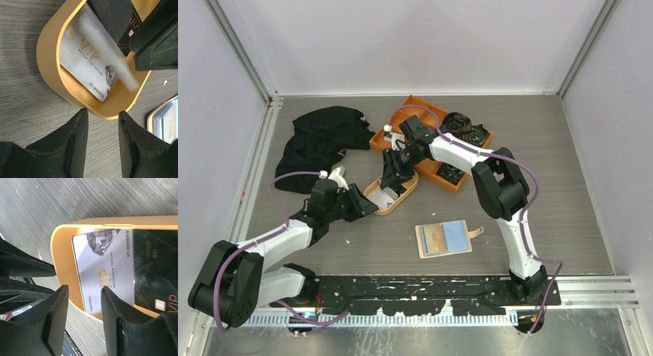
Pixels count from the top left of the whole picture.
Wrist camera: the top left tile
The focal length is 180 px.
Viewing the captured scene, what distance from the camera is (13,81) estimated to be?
14.8cm

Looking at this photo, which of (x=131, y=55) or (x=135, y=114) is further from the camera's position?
(x=135, y=114)

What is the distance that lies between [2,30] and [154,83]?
21.4 centimetres

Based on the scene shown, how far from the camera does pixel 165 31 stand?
0.119 m

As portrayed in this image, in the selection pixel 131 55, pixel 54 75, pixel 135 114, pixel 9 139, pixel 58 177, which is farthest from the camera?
pixel 135 114

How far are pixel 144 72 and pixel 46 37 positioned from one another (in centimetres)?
11.0

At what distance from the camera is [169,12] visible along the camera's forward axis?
0.143 metres

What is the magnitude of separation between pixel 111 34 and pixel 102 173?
0.550ft

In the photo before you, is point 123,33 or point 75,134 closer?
point 75,134

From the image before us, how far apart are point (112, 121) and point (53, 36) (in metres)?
0.136

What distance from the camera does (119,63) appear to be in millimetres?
186

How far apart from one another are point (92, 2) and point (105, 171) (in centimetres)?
19.6

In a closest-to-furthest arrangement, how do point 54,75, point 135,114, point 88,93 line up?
point 54,75, point 88,93, point 135,114

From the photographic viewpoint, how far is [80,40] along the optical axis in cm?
16.5

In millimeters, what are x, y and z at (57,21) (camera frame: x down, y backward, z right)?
(-48, -131, -22)

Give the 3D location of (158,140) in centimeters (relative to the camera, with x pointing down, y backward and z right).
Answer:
(2.3, -7.6, 3.1)

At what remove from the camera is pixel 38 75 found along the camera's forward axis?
0.159 meters

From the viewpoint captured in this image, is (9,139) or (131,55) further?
(131,55)

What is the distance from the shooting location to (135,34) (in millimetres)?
160

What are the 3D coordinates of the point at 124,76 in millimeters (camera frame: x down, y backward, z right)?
(-13, -186, 38)

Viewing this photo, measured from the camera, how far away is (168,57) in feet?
0.419

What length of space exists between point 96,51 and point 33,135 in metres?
0.097

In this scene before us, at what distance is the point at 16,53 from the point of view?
0.481ft
